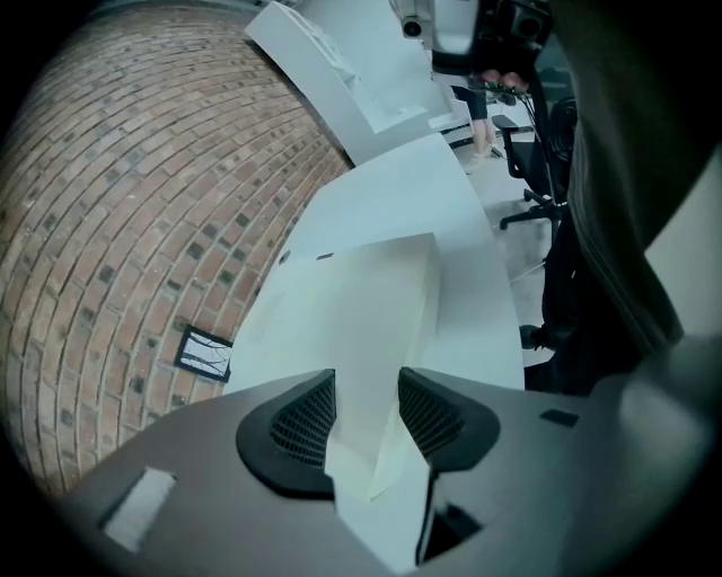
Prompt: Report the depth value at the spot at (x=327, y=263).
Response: 20.8 cm

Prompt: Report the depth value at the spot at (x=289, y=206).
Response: 66.8 cm

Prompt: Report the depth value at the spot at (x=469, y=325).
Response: 16.5 cm

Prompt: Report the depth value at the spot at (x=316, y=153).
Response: 86.0 cm

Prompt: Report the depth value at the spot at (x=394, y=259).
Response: 15.5 cm

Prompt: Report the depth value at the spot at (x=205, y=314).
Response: 36.8 cm

